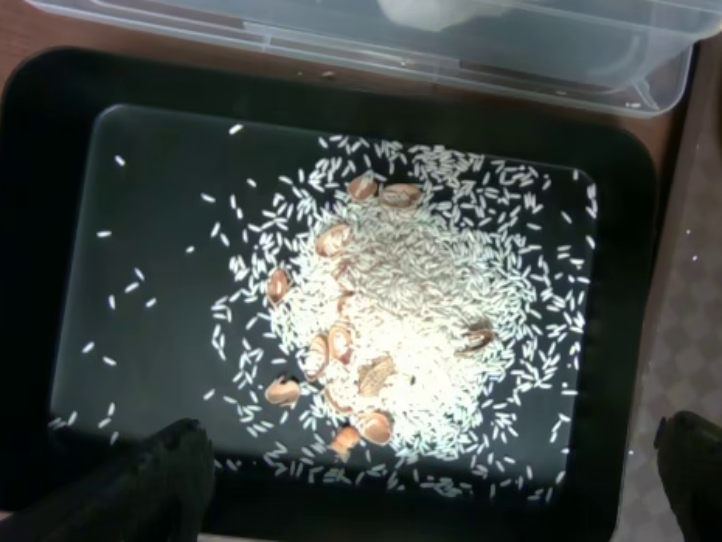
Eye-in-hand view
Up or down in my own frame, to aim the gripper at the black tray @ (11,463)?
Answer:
Move down.
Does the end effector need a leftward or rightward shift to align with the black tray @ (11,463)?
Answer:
Confirmed: left.
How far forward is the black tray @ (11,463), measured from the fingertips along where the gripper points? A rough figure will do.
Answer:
It's 8 centimeters.
